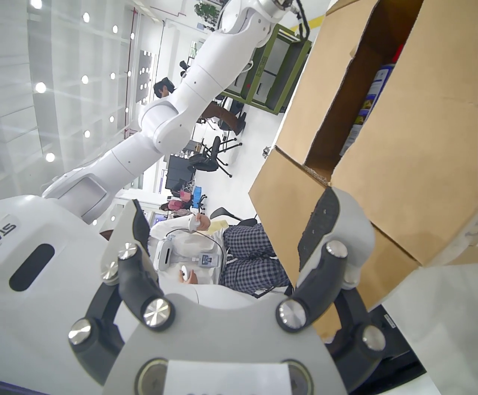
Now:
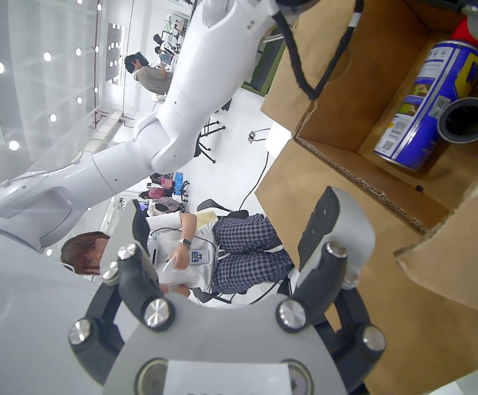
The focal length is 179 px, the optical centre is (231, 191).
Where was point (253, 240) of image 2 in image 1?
[259, 245]
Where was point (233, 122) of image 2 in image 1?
[250, 139]
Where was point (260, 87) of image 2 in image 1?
[273, 106]
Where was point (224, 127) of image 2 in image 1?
[241, 143]
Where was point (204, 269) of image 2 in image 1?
[213, 272]
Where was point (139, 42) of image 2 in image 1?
[166, 68]
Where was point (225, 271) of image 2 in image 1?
[232, 274]
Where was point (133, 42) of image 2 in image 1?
[162, 68]
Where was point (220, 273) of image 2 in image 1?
[227, 276]
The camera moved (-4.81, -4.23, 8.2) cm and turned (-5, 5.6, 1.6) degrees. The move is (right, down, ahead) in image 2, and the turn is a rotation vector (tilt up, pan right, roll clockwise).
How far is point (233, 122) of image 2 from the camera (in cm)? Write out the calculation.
Match in image 1: (250, 139)
Lens distortion: small
With the camera's turn undone = (250, 139) rotated by (5, -5.6, -1.6) degrees = (231, 122)
Shift in x = 231 - 233 = -2 px, too small to triangulate
Estimated depth ~ 256.0 cm
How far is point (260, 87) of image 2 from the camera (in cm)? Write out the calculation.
Match in image 1: (273, 106)
Lens distortion: small
With the camera's turn undone = (273, 106) rotated by (5, -5.6, -1.6) degrees = (254, 87)
Shift in x = 254 - 260 = -6 px, too small to triangulate
Estimated depth ~ 168.8 cm
